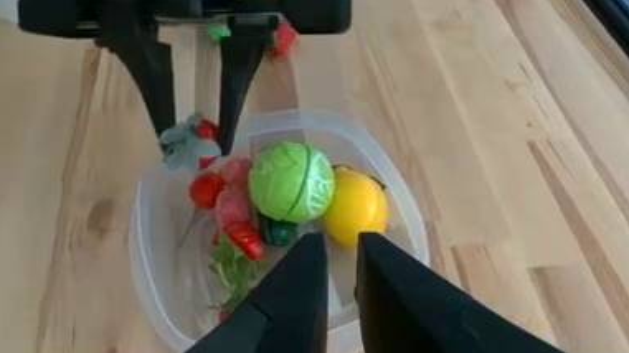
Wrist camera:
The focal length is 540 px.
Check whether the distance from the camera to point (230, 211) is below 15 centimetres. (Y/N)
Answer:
N
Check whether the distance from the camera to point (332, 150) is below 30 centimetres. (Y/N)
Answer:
N
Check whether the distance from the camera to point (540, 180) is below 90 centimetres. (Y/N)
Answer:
Y
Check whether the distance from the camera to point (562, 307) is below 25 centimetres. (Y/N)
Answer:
N
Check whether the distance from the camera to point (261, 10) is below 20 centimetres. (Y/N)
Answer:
N
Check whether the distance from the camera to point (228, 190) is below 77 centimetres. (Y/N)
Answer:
Y
